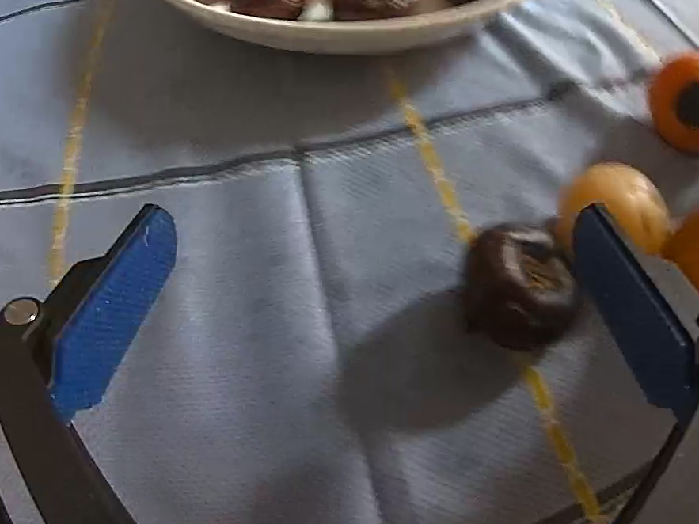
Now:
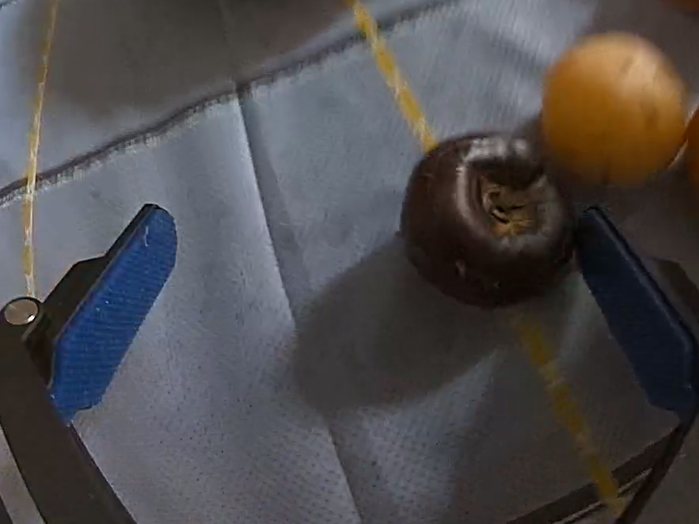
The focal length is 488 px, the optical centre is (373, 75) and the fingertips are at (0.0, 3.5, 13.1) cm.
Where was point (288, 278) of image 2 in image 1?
[336, 322]
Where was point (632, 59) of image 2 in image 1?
[638, 183]
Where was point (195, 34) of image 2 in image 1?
[253, 93]
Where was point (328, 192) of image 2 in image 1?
[376, 255]
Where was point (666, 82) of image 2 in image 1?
[656, 203]
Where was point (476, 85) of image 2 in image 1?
[503, 187]
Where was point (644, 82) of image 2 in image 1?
[644, 198]
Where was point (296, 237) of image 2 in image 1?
[346, 288]
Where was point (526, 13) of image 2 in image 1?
[546, 135]
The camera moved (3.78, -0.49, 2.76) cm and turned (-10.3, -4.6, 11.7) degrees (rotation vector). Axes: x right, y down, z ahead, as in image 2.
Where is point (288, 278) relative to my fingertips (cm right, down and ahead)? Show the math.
Same point in image 1: (336, 322)
Lens distortion: large, but it has little effect on this depth
Corrected for the turn = (336, 322) rotated by (10.3, 4.6, -11.7) degrees = (415, 219)
Parallax in x = 415 - 288 = 127 px
Pixels from centre = 415 - 373 = 42 px
Depth = (focal length × move right - pixels from centre × move ahead) / parallax = (488 × 3.78 - 42 × 2.76) / 127 = (1844.64 - 115.92) / 127 = 1728.72 / 127 = 13.6 cm
Right of the camera ≈ -2.5 cm
Down from the camera ≈ 6.1 cm
Offset = (right, down, depth) - fingertips = (-2.5, 6.1, 13.6) - (0.0, 3.5, 13.1) = (-2.5, 2.6, 0.5) cm
If I closed now, would that point be between the fingertips? no
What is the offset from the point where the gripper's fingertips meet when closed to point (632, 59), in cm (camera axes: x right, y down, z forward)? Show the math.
Same point in image 1: (638, 183)
Lens distortion: too large to triangulate
Estimated depth ≈ 11.4 cm
Right of the camera ≈ 6.7 cm
Down from the camera ≈ -0.4 cm
Offset = (right, down, depth) - fingertips = (6.7, -0.4, 11.4) - (0.0, 3.5, 13.1) = (6.7, -3.9, -1.7) cm
If I closed now, would that point be between the fingertips? no
